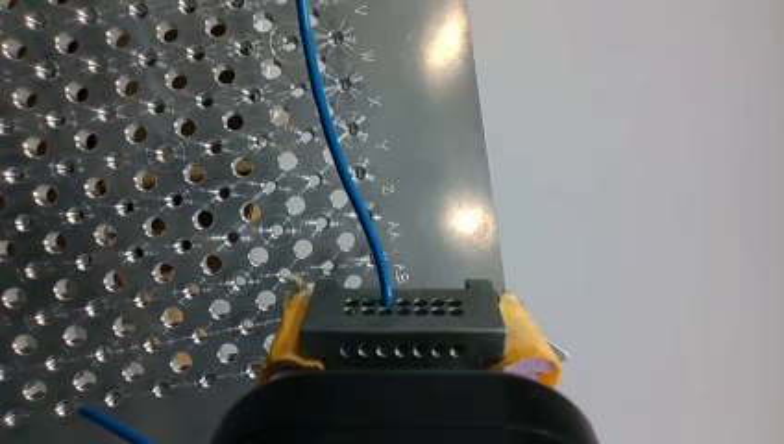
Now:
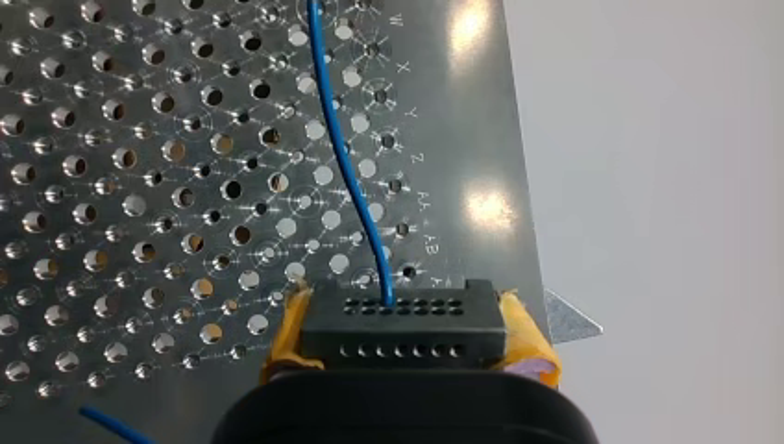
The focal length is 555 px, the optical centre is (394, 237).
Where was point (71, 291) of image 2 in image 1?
[40, 320]
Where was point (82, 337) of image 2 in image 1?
[50, 366]
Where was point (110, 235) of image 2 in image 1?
[80, 264]
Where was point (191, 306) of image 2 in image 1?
[161, 334]
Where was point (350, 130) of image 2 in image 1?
[322, 161]
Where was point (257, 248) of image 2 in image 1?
[229, 277]
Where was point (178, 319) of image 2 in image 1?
[148, 347]
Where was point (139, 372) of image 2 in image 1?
[108, 401]
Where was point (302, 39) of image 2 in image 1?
[275, 73]
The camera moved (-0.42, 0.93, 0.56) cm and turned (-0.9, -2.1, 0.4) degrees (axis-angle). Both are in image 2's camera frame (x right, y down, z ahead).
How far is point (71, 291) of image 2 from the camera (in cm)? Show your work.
Same point in image 1: (40, 320)
Lens distortion: small
With the camera's turn undone = (40, 320) rotated by (0.9, 2.1, -0.4) degrees = (69, 312)
Shift in y = 312 - 291 = 21 px
Pixels from centre = 312 - 237 = 75 px
Depth = (focal length * move down - pixels from centre * move ahead) / shift = (555 * 0.93 - 75 * 0.56) / 21 = (516.15 - 42) / 21 = 474.15 / 21 = 22.6 cm
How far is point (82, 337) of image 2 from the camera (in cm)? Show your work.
Same point in image 1: (50, 366)
Lens distortion: small
With the camera's turn undone = (50, 366) rotated by (0.9, 2.1, -0.4) degrees = (80, 356)
Shift in y = 356 - 337 = 19 px
Pixels from centre = 356 - 237 = 119 px
Depth = (focal length * move down - pixels from centre * move ahead) / shift = (555 * 0.93 - 119 * 0.56) / 19 = (516.15 - 66.64) / 19 = 449.51 / 19 = 23.7 cm
